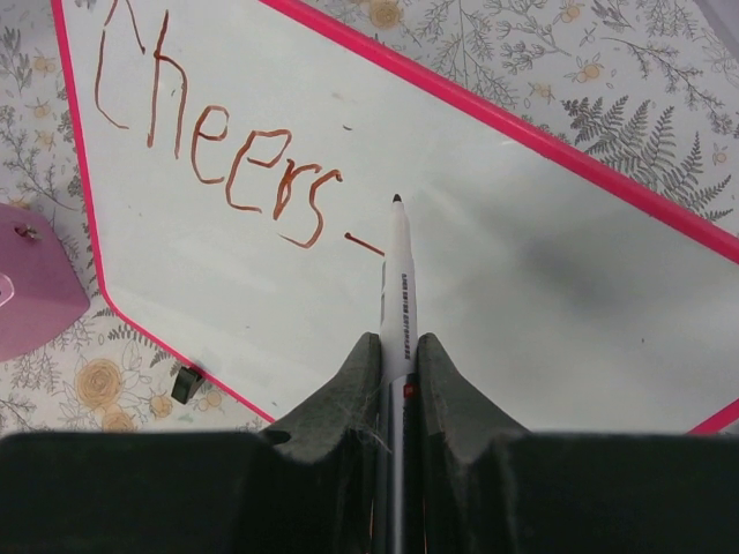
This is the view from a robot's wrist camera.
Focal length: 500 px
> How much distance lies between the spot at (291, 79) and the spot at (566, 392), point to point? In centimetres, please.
Straight line: 17.9 cm.
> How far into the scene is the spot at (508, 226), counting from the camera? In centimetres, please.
Estimated at 18.9 cm.
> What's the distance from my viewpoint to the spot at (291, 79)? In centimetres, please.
Roughly 20.4 cm.
